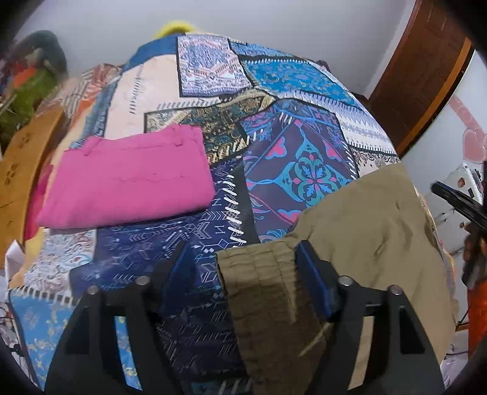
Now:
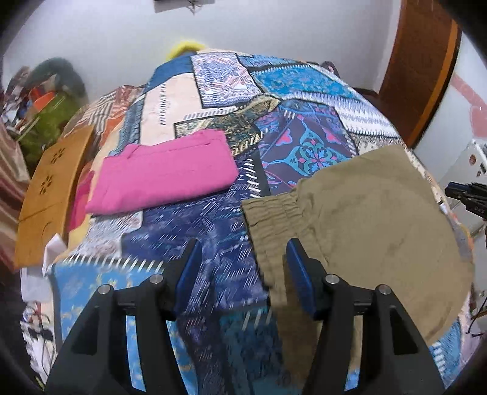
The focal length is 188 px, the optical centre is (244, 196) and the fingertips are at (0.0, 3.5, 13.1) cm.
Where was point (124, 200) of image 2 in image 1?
[77, 213]
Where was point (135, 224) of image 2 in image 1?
[88, 247]
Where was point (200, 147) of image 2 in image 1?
[171, 147]
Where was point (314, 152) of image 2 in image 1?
[311, 170]
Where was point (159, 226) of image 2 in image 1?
[113, 262]
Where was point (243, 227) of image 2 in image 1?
[217, 280]
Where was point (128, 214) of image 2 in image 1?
[81, 231]
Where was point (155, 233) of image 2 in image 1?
[108, 270]
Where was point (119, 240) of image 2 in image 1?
[68, 276]
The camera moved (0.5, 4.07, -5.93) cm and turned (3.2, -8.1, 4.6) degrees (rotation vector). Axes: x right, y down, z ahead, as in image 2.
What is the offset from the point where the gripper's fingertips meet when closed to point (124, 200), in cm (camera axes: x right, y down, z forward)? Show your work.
Match in image 1: (77, 213)
Lens distortion: too large to triangulate
Depth by eye: about 23.7 cm
Right of the camera: about -17.9 cm
Down from the camera: about 0.5 cm
From the fingertips = (right, down, depth) - fingertips = (-17.9, 0.5, 23.7) - (0.0, 3.5, 13.1) = (-17.9, -3.0, 10.6) cm
Between the fingers? no
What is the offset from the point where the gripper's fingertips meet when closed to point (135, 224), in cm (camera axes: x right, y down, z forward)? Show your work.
Match in image 1: (88, 247)
Lens distortion: too large to triangulate
Depth by eye: about 23.5 cm
Right of the camera: about -15.7 cm
Down from the camera: about 4.0 cm
From the fingertips = (right, down, depth) - fingertips = (-15.7, 4.0, 23.5) - (0.0, 3.5, 13.1) = (-15.7, 0.5, 10.4) cm
Between the fingers? no
